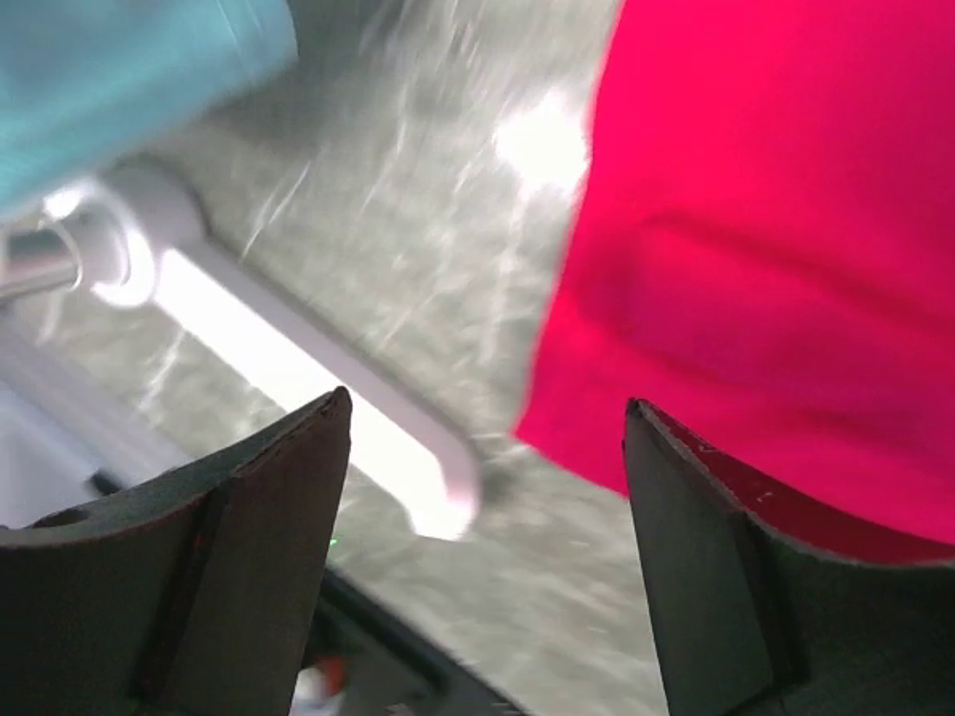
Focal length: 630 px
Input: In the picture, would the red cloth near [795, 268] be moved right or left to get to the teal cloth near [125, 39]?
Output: left
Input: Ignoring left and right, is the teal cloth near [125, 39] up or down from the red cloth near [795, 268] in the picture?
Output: up
